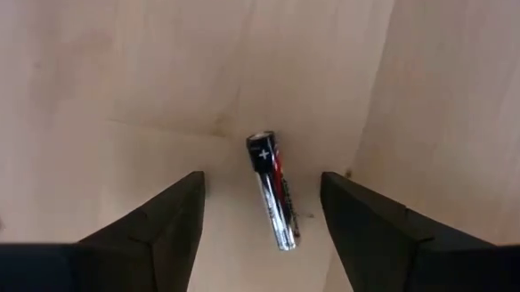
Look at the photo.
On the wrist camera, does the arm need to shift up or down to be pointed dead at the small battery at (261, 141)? up
